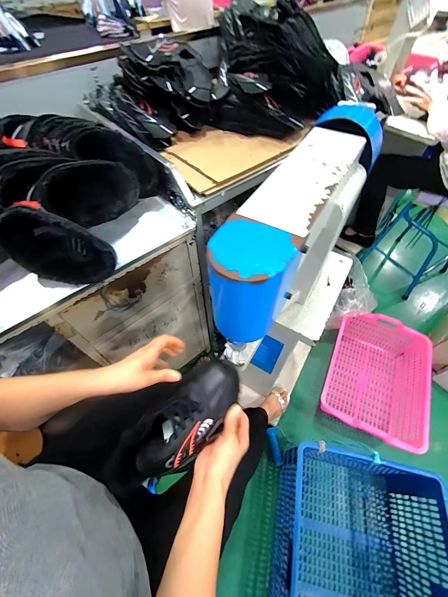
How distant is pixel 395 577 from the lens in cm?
75.8

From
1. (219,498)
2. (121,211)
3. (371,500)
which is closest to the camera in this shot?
(219,498)

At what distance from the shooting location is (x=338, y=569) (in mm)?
785

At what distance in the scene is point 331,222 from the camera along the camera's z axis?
1.309 feet

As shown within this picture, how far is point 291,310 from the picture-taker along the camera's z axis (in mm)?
581

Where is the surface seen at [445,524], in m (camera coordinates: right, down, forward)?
(0.580, 0.591, 0.651)

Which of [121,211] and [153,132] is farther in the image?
[153,132]

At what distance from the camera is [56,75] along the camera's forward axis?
73.7 cm

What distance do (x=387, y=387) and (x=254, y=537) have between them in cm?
78.2

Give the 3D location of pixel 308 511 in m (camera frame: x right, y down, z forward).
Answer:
(0.296, 0.742, 0.866)

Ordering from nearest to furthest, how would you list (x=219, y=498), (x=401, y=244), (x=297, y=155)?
(x=219, y=498) → (x=297, y=155) → (x=401, y=244)

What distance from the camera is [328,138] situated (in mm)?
404

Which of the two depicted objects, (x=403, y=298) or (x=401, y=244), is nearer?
(x=403, y=298)

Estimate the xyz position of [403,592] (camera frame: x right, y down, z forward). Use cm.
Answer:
(52.5, 86.1, 73.0)

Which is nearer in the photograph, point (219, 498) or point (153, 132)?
point (219, 498)

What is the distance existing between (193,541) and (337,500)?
2.766ft

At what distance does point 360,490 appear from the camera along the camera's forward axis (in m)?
0.890

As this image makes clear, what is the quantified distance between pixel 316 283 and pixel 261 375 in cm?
54.0

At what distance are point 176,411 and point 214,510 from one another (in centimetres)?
13.8

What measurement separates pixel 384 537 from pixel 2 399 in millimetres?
1150

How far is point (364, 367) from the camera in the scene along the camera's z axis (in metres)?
1.138

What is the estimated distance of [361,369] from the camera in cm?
113.4

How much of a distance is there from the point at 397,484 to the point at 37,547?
3.542 feet
